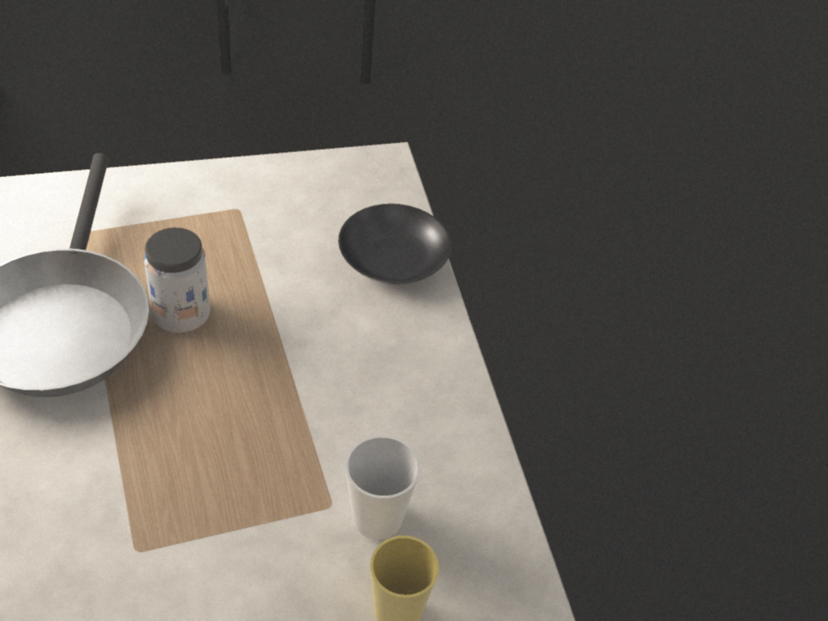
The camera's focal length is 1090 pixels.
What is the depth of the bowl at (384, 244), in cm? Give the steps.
Physical size ≈ 15.8 cm
Edges: (339, 244), (450, 244)
Size in the image = 450 - 339 = 111 px
Distance from the camera = focal length · physical size / size in the image = 1090 · 15.8 / 111 = 155.2 cm
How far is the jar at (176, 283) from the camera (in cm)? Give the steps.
Physical size ≈ 13.9 cm
Edges: (170, 228), (183, 332)
Size in the image = √((183 - 170)² + (332 - 228)²) = 105 px
Distance from the camera = focal length · physical size / size in the image = 1090 · 13.9 / 105 = 144.3 cm
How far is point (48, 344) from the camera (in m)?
1.404
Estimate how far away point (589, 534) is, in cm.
208.8
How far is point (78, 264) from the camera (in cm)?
146.7
